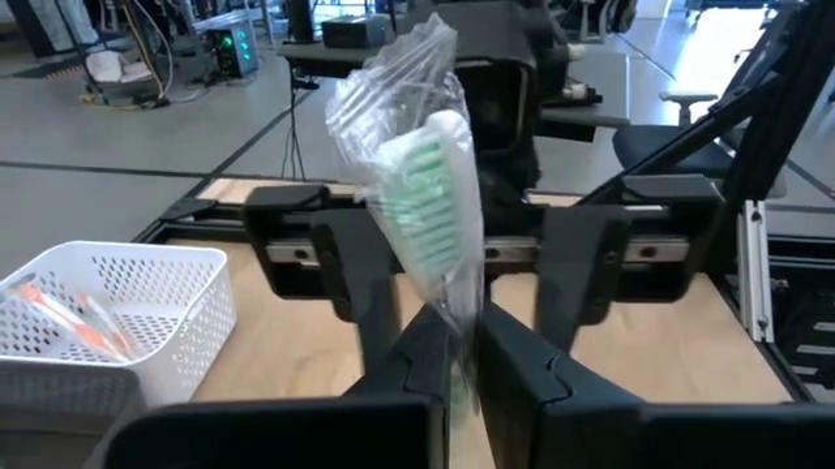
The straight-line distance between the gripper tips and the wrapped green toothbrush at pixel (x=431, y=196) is 3.5cm.
